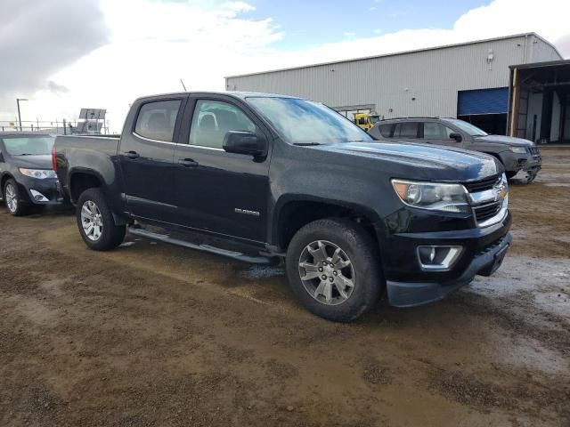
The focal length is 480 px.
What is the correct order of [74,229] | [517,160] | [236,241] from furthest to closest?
[517,160], [74,229], [236,241]

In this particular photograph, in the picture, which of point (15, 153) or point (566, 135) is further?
point (566, 135)

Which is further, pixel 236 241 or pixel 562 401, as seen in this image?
pixel 236 241

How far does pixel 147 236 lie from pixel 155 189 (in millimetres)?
627

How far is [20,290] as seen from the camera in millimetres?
4652

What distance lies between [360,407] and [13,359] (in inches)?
92.5

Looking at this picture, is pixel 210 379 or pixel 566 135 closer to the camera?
pixel 210 379

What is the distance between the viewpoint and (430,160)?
3553 millimetres

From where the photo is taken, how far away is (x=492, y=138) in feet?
37.7

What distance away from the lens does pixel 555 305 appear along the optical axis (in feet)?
13.4

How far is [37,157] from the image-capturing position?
28.9ft

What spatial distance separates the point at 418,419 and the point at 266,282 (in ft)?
8.06

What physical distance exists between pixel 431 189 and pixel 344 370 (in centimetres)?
137

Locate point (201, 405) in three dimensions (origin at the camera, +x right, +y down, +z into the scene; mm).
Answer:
(-472, 1088, 2715)

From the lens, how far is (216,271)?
5.18m

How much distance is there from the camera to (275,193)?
13.0 feet

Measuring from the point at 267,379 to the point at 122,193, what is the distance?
323 cm

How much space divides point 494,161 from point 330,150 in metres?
1.47

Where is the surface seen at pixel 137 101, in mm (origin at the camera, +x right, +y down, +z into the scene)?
(-1675, -1270, 5441)

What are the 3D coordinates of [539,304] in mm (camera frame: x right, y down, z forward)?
(2188, 786, 4121)

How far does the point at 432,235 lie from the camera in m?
3.32

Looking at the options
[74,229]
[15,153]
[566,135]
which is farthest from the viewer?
[566,135]

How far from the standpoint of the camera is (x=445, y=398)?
277 centimetres
